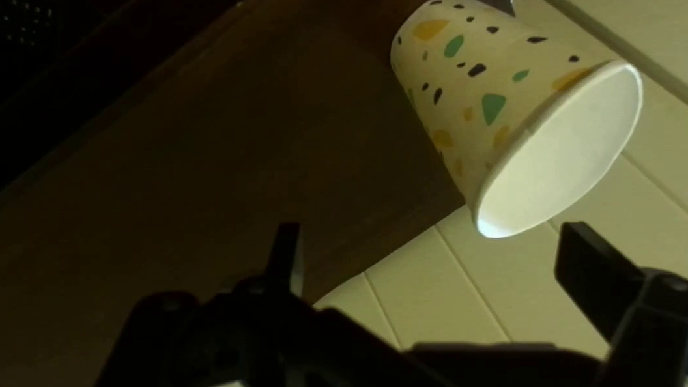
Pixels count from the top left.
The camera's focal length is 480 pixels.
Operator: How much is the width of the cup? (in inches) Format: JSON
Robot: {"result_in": 3.1}
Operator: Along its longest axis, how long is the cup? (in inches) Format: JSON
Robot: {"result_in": 4.5}
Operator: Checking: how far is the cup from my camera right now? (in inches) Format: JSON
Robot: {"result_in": 7.8}
